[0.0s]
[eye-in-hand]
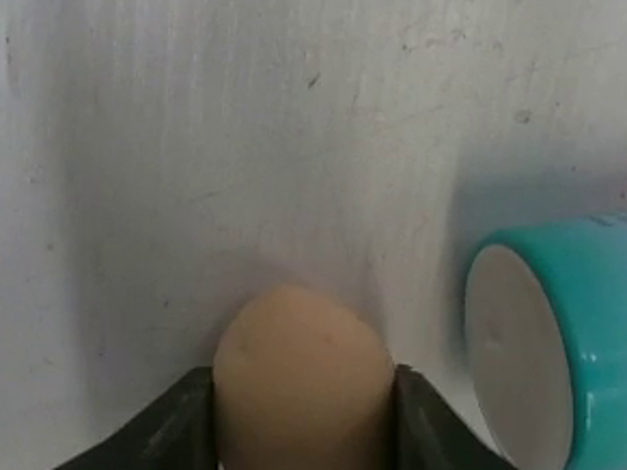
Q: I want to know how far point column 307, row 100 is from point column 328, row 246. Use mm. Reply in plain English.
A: 26mm or so.
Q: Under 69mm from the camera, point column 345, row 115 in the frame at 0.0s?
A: no
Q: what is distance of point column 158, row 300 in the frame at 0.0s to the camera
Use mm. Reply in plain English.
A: Maybe 143mm.
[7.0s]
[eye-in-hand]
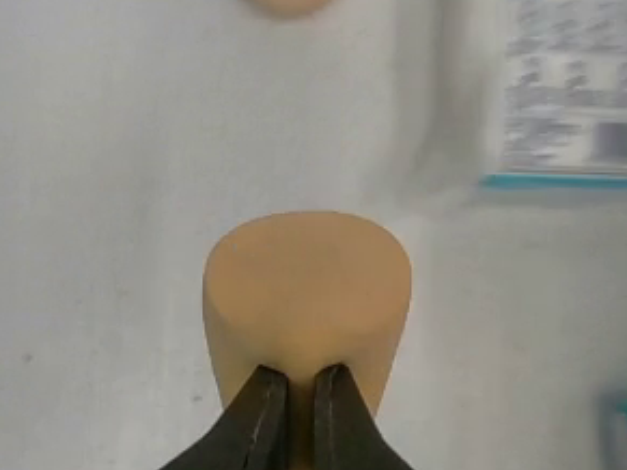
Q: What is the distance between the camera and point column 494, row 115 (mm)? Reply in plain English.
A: It's about 273mm away.
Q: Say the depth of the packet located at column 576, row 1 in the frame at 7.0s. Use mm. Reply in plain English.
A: 275mm, roughly.
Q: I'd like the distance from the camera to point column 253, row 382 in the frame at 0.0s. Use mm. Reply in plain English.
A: Roughly 132mm from the viewpoint.
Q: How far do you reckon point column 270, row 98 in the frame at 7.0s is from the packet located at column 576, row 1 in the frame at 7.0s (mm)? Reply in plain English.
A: Around 115mm.
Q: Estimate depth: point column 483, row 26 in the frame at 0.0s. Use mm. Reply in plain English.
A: Roughly 138mm from the viewpoint.
